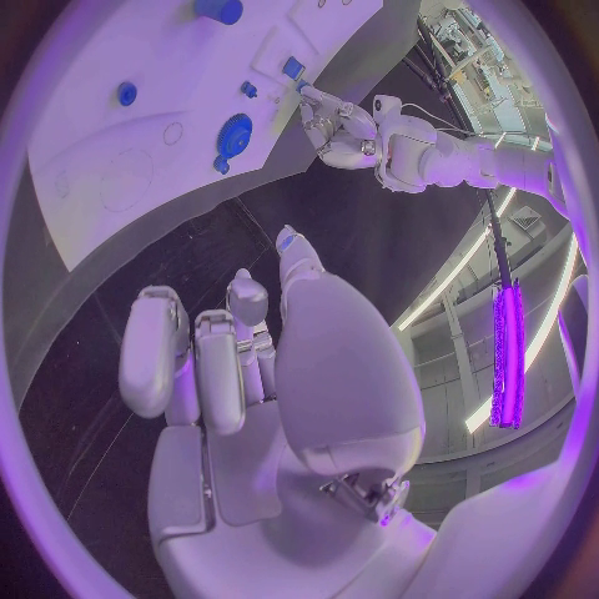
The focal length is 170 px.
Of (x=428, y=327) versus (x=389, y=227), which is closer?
(x=389, y=227)

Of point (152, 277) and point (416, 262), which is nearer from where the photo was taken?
point (152, 277)

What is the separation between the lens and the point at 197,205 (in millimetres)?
264

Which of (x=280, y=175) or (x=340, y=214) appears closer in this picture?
(x=280, y=175)

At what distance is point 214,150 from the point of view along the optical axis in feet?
0.630

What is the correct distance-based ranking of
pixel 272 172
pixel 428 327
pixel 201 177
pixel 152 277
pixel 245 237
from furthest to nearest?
pixel 428 327 → pixel 245 237 → pixel 152 277 → pixel 272 172 → pixel 201 177

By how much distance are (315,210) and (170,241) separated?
2.619 ft

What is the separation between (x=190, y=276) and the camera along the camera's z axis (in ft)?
2.145

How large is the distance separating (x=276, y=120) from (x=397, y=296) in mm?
1201

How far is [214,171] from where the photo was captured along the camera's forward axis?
230 mm

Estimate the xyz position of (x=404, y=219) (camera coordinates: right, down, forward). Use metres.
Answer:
(0.731, -0.422, 0.918)

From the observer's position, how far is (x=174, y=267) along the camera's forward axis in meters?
0.608

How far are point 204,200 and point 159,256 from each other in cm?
49.6

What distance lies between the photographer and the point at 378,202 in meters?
0.909

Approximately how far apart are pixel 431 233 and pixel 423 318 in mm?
2549

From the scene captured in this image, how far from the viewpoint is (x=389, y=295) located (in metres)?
1.112

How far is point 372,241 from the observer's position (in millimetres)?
1002

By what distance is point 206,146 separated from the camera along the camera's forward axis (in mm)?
174

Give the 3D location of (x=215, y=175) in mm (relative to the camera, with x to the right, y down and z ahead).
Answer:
(-134, -170, 241)

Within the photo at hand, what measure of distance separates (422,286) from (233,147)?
4.422ft

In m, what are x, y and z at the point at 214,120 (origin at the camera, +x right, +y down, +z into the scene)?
(-0.099, -0.178, 0.150)

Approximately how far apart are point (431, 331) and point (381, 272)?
8.448ft

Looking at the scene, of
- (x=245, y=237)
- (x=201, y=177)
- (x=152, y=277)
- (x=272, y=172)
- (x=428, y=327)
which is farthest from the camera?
(x=428, y=327)
